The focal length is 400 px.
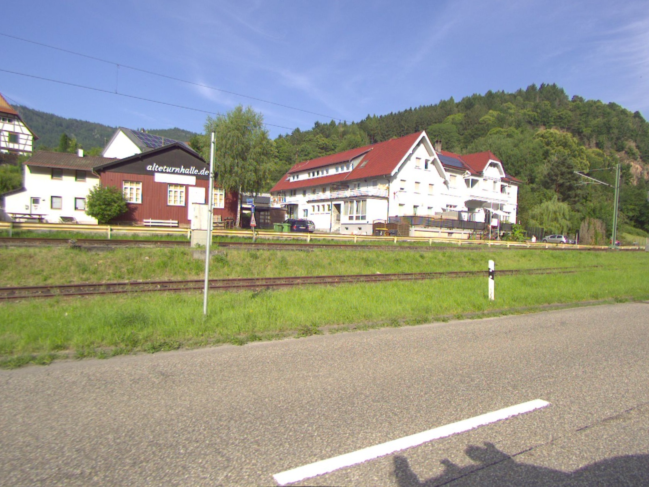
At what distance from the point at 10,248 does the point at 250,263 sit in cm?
737

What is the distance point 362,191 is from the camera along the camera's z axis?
42.8m

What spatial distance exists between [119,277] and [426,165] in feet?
138

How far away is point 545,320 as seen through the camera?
8543 millimetres

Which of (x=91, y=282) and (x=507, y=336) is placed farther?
(x=91, y=282)

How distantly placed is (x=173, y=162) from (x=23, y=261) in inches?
1101

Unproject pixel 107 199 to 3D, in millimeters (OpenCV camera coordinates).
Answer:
(-18534, -3592, 33258)

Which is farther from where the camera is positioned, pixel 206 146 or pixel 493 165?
pixel 493 165

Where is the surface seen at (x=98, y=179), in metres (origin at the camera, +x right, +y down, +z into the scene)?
(-20.19, -5.53, 34.82)

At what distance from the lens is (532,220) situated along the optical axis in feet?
259

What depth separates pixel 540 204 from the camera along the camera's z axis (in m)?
80.8

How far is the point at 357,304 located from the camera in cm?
838

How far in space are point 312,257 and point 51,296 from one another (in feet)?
32.8

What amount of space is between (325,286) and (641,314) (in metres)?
7.47

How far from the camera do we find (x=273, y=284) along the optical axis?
462 inches

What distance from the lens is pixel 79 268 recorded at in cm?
1144

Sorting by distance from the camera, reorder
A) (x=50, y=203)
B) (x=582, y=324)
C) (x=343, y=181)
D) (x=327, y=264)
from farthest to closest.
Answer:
(x=343, y=181) → (x=50, y=203) → (x=327, y=264) → (x=582, y=324)

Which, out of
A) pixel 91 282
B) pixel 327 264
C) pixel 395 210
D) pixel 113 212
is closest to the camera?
pixel 91 282

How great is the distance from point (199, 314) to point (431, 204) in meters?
44.7

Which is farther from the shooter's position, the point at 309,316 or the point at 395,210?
the point at 395,210

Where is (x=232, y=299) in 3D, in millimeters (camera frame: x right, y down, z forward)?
(-2107, 1232, 9037)

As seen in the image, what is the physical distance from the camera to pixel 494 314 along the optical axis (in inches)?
364

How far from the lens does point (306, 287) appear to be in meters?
11.1
